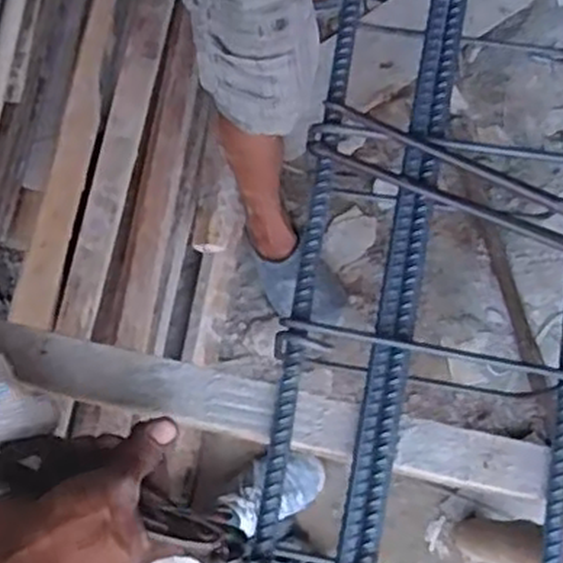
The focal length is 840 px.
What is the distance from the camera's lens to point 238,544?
53.4cm

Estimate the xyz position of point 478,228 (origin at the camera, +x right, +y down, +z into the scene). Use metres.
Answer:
(0.400, -0.107, 1.710)

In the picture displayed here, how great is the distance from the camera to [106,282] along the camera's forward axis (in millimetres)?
1513

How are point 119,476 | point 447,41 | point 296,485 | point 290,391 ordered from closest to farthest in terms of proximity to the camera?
point 119,476 → point 290,391 → point 447,41 → point 296,485

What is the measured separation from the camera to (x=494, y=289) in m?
1.618

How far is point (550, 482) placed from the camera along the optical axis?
22.05 inches

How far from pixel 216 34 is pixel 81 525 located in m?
0.759

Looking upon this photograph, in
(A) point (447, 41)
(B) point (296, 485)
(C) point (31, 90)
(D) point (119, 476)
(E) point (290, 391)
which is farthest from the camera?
(C) point (31, 90)

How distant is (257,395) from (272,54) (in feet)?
2.011

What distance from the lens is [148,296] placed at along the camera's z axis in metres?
1.537

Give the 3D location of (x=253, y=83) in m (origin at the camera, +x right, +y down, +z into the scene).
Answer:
(-0.037, -0.260, 1.125)

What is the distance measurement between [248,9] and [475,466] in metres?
0.653

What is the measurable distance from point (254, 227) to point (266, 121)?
1.232 ft

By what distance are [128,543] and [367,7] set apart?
5.190 feet

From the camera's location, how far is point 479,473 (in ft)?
1.891

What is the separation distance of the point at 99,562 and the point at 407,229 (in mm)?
308

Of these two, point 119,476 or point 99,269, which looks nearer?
point 119,476

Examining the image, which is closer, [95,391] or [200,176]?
[95,391]

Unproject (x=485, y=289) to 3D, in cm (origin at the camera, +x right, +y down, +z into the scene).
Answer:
(39.6, 1.6, 162.5)

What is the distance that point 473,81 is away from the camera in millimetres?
1735

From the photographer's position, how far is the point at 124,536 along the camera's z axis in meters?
0.480

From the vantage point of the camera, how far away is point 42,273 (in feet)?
4.882
